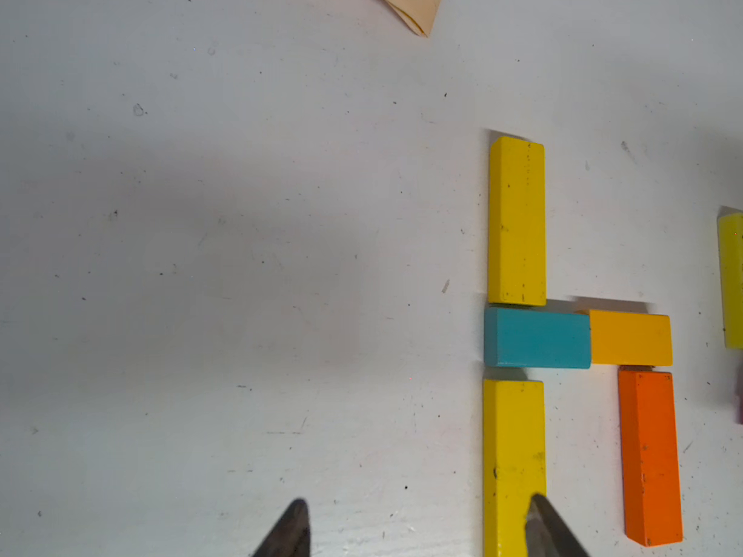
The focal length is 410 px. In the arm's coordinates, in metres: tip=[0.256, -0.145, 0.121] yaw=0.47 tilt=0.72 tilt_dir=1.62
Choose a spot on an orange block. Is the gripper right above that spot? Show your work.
Orange block: pixel (648, 456)
Going straight down, the gripper lands at: (339, 436)
Gap right in the picture ≈ 0.176 m
Gap up in the picture ≈ -0.018 m
Picture right, in the arm's axes = (cos(yaw), sin(yaw)) = (cos(0.47), sin(0.47)) = (0.892, 0.453)
Picture up, in the arm's axes = (-sin(yaw), cos(yaw)) = (-0.453, 0.892)
Move = gap right * picture right + gap up * picture up = 0.176 * (0.892, 0.453) + (-0.018) * (-0.453, 0.892) = (0.165, 0.064) m
New position = tip + move = (0.256, -0.145) + (0.165, 0.064) = (0.421, -0.081) m
Length of the move = sqrt(0.165^2 + 0.064^2) = 0.177 m
Lined up (within 0.02 m)? 0.177 >= 0.02, so no
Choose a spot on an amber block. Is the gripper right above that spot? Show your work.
Amber block: pixel (630, 337)
Going straight down, the gripper lands at: (339, 436)
Gap right in the picture ≈ 0.169 m
Gap up in the picture ≈ 0.045 m
Picture right, in the arm's axes = (cos(yaw), sin(yaw)) = (cos(0.47), sin(0.47)) = (0.892, 0.453)
Picture up, in the arm's axes = (-sin(yaw), cos(yaw)) = (-0.453, 0.892)
Move = gap right * picture right + gap up * picture up = 0.169 * (0.892, 0.453) + 0.045 * (-0.453, 0.892) = (0.130, 0.117) m
New position = tip + move = (0.256, -0.145) + (0.130, 0.117) = (0.386, -0.028) m
Length of the move = sqrt(0.130^2 + 0.117^2) = 0.175 m
Lined up (within 0.02 m)? 0.175 >= 0.02, so no
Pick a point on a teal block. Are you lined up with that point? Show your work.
Teal block: pixel (536, 337)
Going straight down, the gripper lands at: (339, 436)
Gap right in the picture ≈ 0.102 m
Gap up in the picture ≈ 0.045 m
Picture right, in the arm's axes = (cos(yaw), sin(yaw)) = (cos(0.47), sin(0.47)) = (0.892, 0.453)
Picture up, in the arm's axes = (-sin(yaw), cos(yaw)) = (-0.453, 0.892)
Move = gap right * picture right + gap up * picture up = 0.102 * (0.892, 0.453) + 0.045 * (-0.453, 0.892) = (0.071, 0.086) m
New position = tip + move = (0.256, -0.145) + (0.071, 0.086) = (0.327, -0.059) m
Length of the move = sqrt(0.071^2 + 0.086^2) = 0.112 m
Lined up (within 0.02 m)? 0.112 >= 0.02, so no
